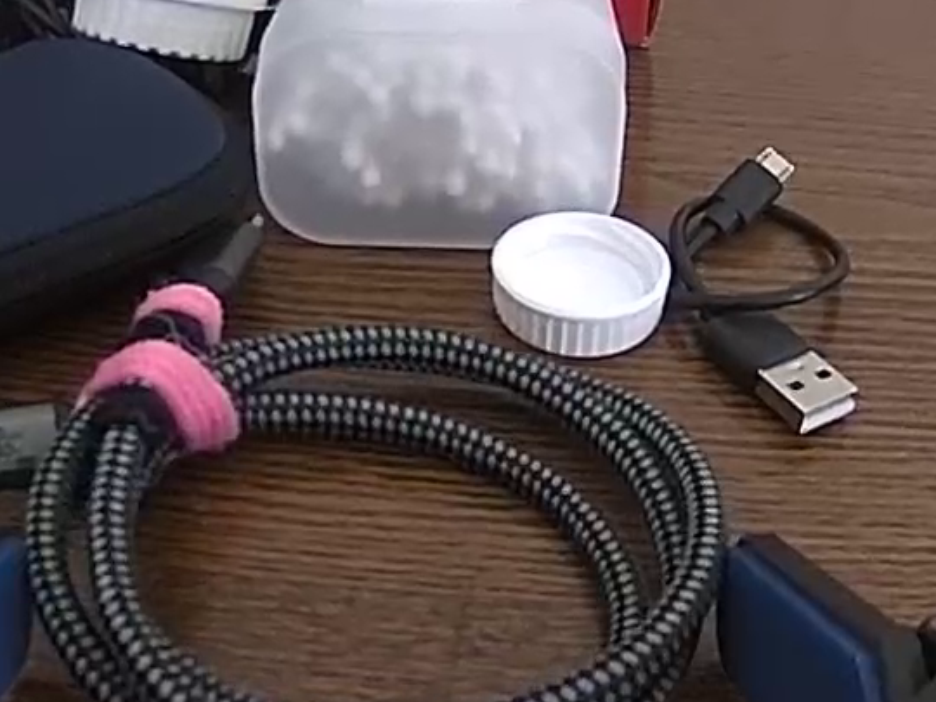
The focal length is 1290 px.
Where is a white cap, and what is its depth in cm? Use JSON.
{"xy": [571, 281], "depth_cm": 21.5}
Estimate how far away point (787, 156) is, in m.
0.262
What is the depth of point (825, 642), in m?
0.110
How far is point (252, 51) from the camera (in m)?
0.268
